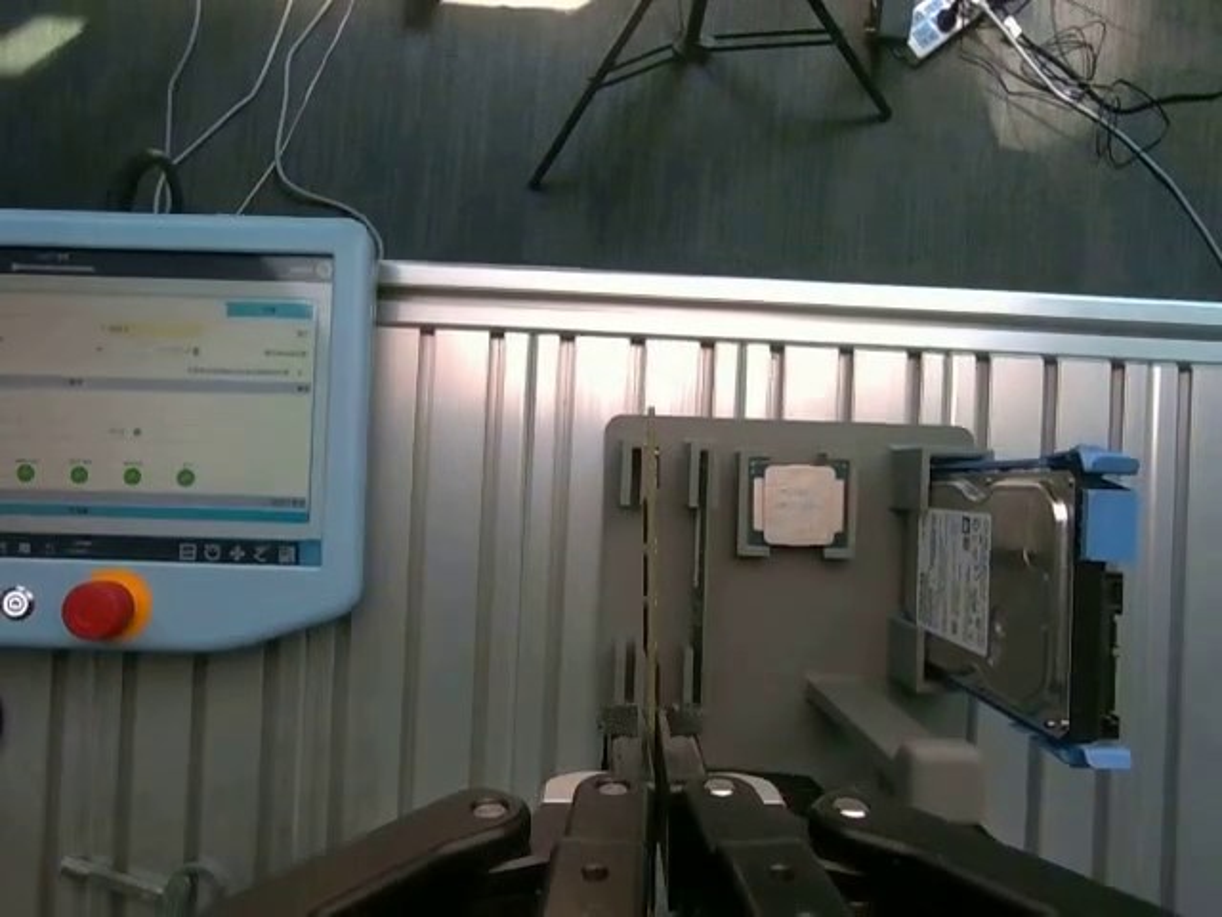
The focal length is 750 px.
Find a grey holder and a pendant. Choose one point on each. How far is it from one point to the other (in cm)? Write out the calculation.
Grey holder: pixel (802, 631), depth ≈ 41.8 cm
Pendant: pixel (174, 440), depth ≈ 39.2 cm
Offset across the image ≈ 35.2 cm
Depth offset = 41.8 - 39.2 = 2.6 cm
Total distance = sqrt(offset across the image^2 + depth offset^2) = sqrt(35.2^2 + 2.6^2) = 35.3 cm
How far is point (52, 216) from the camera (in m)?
0.39
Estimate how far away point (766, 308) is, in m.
0.43
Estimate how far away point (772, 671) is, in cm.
41.7
